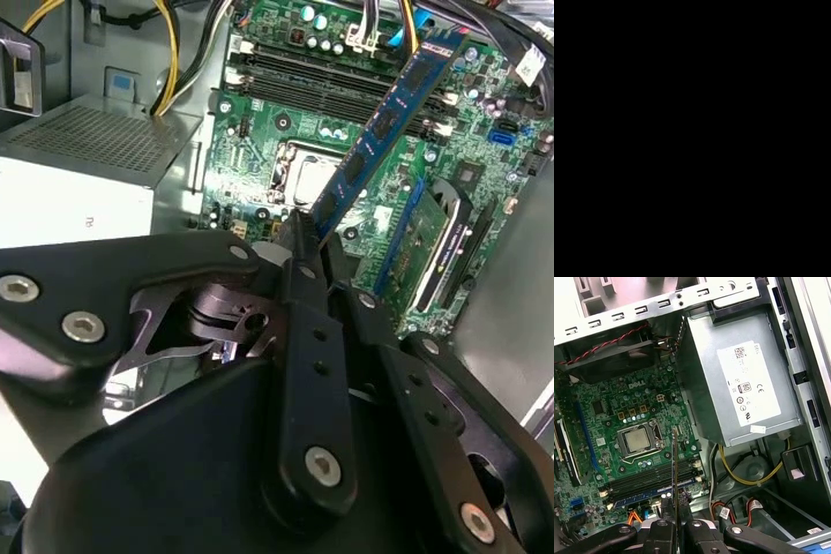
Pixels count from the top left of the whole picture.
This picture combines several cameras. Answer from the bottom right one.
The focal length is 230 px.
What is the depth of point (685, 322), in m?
0.232
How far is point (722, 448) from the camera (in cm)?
34.4
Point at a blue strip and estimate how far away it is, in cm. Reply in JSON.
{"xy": [649, 494], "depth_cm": 34.5}
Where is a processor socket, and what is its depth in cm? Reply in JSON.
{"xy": [635, 441], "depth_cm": 35.8}
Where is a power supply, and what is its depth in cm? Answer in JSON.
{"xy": [736, 380], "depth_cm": 22.3}
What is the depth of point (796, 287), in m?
0.206
